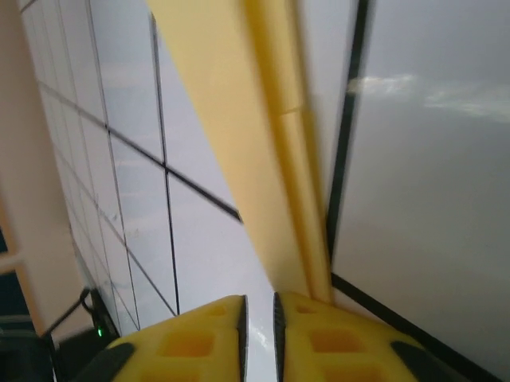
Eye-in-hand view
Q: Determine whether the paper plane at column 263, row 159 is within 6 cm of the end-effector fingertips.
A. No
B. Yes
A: B. Yes
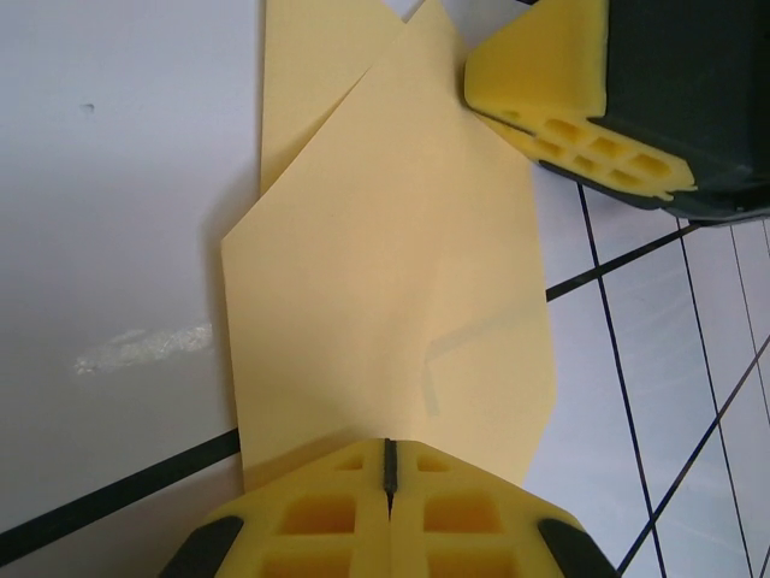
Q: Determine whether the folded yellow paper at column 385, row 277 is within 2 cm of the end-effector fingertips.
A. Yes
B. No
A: B. No
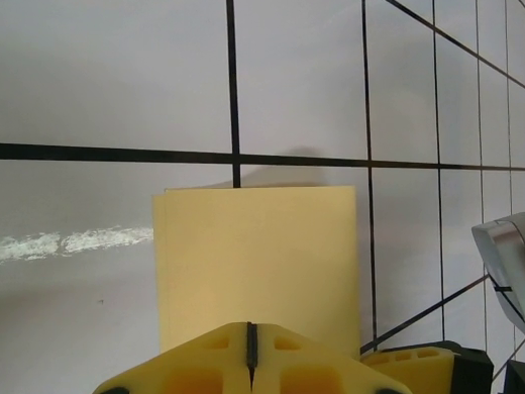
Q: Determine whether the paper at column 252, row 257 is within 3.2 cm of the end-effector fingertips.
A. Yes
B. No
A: B. No
